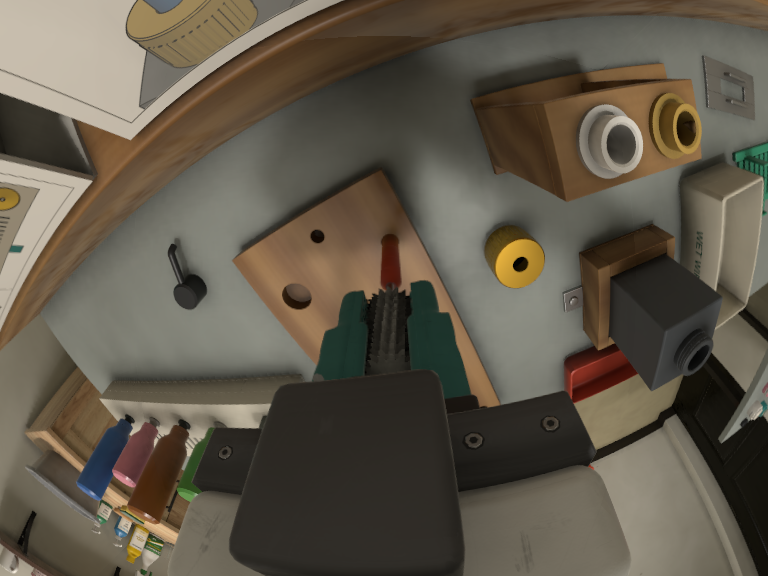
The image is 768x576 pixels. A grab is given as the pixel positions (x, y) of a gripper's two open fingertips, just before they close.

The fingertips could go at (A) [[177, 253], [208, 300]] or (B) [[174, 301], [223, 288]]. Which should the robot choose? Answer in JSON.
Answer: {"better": "B", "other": "finger_hits_object"}

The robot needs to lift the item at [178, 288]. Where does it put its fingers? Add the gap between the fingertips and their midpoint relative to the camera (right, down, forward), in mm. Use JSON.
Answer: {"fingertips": [[166, 234], [207, 309]], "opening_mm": 84, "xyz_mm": [-185, -14, 262]}

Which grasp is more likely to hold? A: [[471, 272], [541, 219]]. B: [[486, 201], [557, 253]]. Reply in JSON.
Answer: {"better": "A", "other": "slips"}

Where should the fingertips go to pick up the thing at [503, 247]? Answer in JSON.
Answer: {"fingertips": [[481, 276], [539, 226]]}

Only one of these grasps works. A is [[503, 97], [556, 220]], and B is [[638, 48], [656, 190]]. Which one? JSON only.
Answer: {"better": "B", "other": "off_balance"}

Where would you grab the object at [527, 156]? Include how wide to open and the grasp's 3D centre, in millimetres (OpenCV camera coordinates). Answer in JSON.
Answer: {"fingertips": [[625, 63], [651, 179]], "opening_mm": 66, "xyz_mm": [134, -86, 113]}

